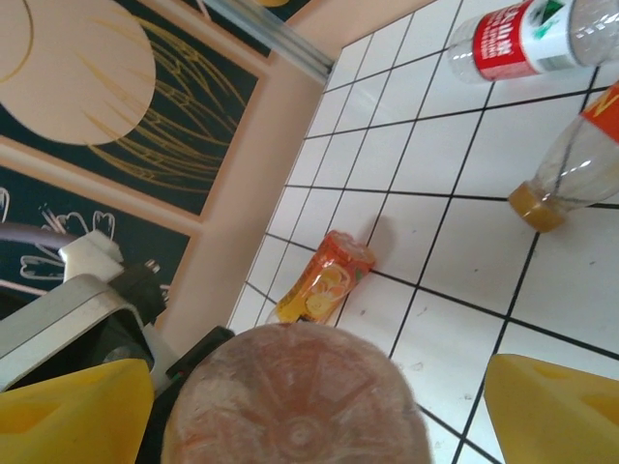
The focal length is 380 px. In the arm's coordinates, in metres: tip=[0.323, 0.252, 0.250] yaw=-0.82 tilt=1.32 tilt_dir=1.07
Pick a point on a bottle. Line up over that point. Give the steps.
Bottle: pixel (529, 38)
Spot straight below the gripper: (317, 376)
Gap right in the picture ~ 0.080 m
Gap up in the picture ~ 0.291 m
Picture right, in the arm's axes = (cos(yaw), sin(yaw)) = (cos(-0.82), sin(-0.82)) = (0.682, -0.731)
Picture up, in the arm's axes = (-sin(yaw), cos(yaw)) = (0.731, 0.682)
Move = gap right * picture right + gap up * picture up = 0.080 * (0.682, -0.731) + 0.291 * (0.731, 0.682) = (0.267, 0.140) m
Goal = tip + move = (0.323, 0.252) + (0.267, 0.140) = (0.590, 0.392) m
Distance to move = sqrt(0.267**2 + 0.140**2) = 0.301 m
Lined up before the move (within 0.02 m)? 0.301 >= 0.02, so no
